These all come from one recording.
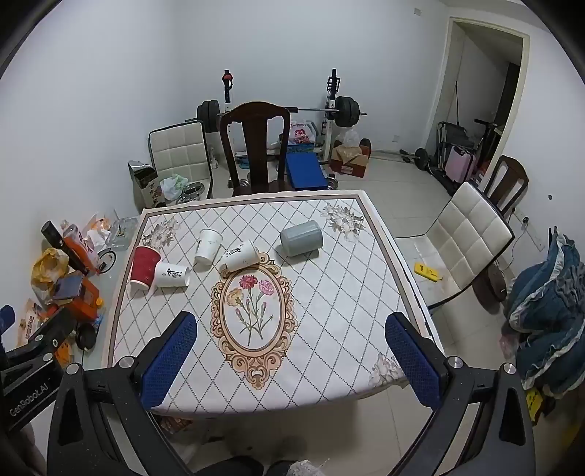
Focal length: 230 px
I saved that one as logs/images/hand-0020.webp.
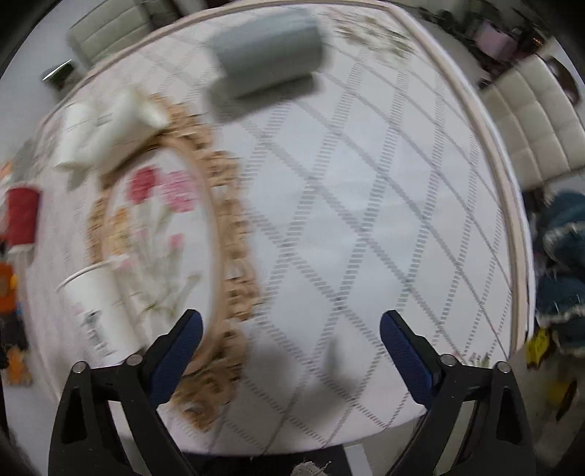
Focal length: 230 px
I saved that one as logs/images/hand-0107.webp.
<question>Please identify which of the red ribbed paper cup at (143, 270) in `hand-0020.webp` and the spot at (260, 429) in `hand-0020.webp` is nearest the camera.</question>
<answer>the red ribbed paper cup at (143, 270) in `hand-0020.webp`</answer>
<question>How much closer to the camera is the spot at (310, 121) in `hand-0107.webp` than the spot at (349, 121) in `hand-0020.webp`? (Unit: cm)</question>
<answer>168.5 centimetres</answer>
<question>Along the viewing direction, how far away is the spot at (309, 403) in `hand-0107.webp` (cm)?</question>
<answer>17.8 centimetres</answer>
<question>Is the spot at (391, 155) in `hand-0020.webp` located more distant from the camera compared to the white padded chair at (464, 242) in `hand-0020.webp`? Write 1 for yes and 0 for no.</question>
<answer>1</answer>
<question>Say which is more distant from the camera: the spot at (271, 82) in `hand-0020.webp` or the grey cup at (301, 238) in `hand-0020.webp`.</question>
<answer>the spot at (271, 82) in `hand-0020.webp`</answer>
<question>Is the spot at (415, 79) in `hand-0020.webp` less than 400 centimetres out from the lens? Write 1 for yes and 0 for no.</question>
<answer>1</answer>
